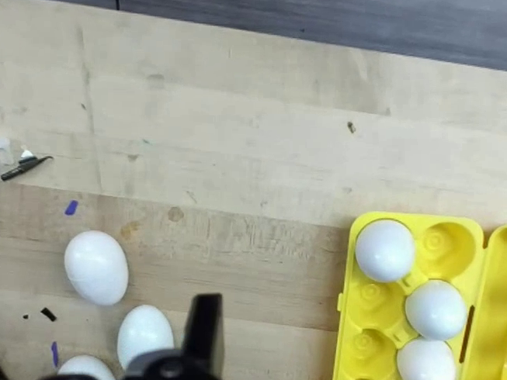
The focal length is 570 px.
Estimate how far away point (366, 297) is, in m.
0.457
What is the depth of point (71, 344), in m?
0.496
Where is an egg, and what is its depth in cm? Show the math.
Pixel: (97, 271)
Endpoints: (96, 231), (96, 303)
Size in the image = 303 - 231 = 72 px
Physical size ≈ 5.6 cm
Distance from the camera = focal length × physical size / size in the image = 570 × 5.6 / 72 = 44.3 cm
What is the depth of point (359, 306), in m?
0.458
